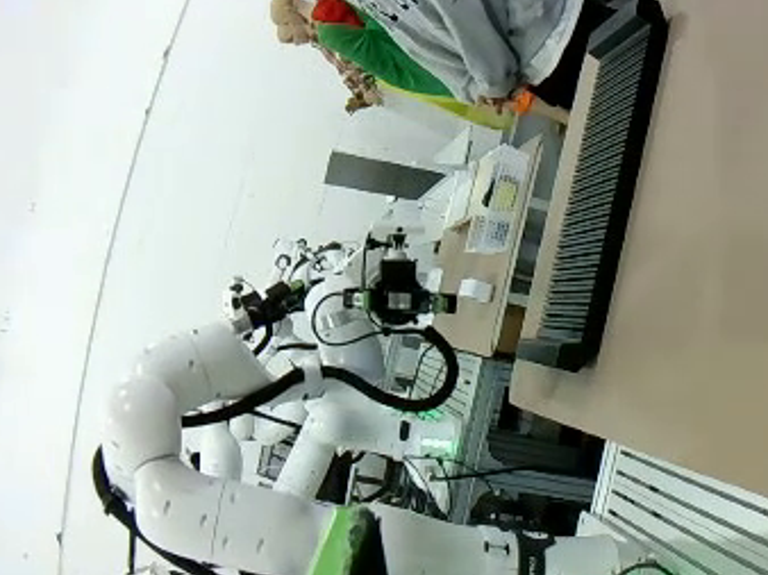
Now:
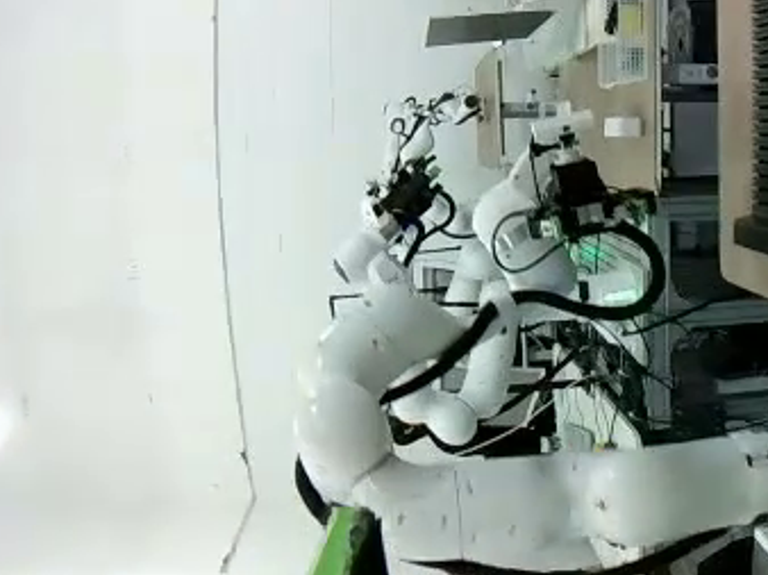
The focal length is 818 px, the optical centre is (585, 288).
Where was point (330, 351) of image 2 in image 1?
[152, 359]
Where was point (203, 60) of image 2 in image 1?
[126, 146]
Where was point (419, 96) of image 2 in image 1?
[310, 240]
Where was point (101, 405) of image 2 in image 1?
out of view
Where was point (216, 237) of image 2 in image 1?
[89, 318]
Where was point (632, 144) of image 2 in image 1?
[480, 307]
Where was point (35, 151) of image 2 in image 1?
out of view
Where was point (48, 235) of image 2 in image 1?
out of view
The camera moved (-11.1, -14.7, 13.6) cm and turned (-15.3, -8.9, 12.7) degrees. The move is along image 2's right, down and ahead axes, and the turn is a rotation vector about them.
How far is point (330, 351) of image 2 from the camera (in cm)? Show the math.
Match in image 1: (152, 359)
Lens distortion: too large to triangulate
Depth: about 92.4 cm
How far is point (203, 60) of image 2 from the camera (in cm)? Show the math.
Match in image 1: (126, 146)
Lens distortion: too large to triangulate
Depth: about 463.2 cm
